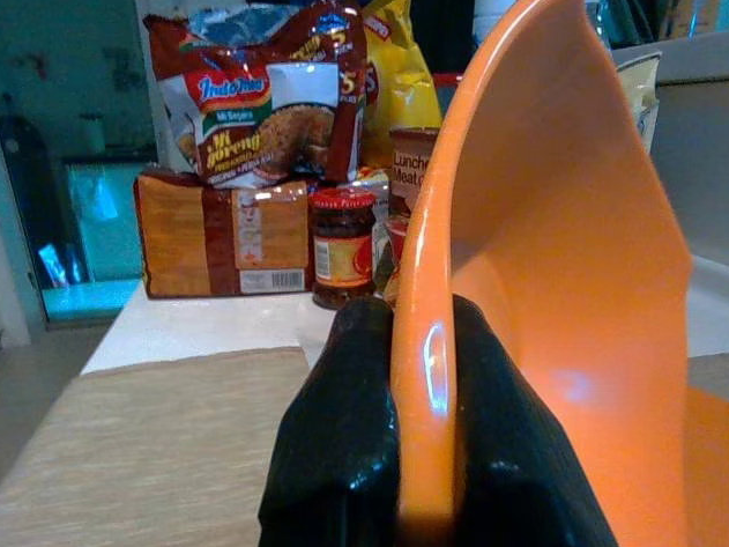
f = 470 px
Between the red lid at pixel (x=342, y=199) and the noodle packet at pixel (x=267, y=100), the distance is 11.0 cm.
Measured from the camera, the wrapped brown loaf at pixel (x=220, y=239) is 44.7 cm away.
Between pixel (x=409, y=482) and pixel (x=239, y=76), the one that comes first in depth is pixel (x=409, y=482).
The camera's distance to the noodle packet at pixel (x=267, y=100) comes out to 41.6 cm.
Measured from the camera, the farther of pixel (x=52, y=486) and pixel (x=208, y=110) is pixel (x=208, y=110).
